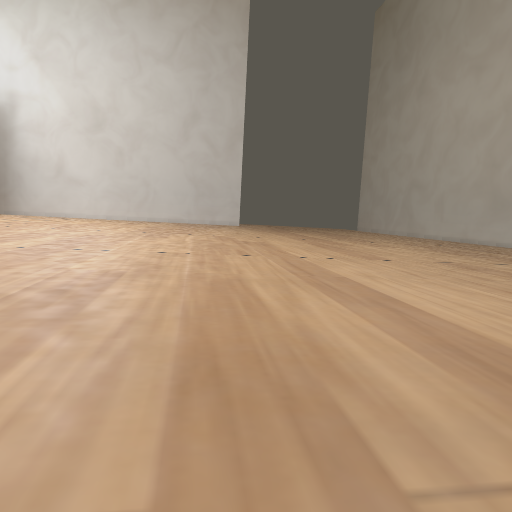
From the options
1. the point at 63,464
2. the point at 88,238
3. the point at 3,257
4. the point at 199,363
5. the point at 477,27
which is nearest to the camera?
the point at 63,464

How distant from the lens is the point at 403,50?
4.72 metres

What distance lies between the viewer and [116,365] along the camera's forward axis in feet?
1.16

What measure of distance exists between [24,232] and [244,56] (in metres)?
4.06

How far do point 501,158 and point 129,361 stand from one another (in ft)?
12.05

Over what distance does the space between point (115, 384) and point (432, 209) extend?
14.079 feet

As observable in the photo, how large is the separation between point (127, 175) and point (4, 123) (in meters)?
1.56

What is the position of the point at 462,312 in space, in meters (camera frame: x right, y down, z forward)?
(0.365, 0.100, 0.650)

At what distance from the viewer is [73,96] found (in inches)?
182.79

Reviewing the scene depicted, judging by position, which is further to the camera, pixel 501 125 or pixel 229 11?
pixel 229 11

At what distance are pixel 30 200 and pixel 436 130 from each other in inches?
194.52

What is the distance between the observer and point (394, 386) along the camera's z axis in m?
0.34

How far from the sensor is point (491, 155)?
3.25 metres

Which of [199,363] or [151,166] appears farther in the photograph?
[151,166]

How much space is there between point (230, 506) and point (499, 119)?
3.88 m

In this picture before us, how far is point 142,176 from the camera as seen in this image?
4884mm

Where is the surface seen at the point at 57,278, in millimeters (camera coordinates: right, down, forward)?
(-410, 46, 760)

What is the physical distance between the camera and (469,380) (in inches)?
14.28

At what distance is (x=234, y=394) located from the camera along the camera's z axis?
0.31 metres

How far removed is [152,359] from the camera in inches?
14.67

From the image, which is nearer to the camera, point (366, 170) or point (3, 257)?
point (3, 257)

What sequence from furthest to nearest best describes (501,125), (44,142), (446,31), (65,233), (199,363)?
(44,142), (446,31), (501,125), (65,233), (199,363)

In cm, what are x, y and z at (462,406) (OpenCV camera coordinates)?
(17.4, 12.6, 30.9)
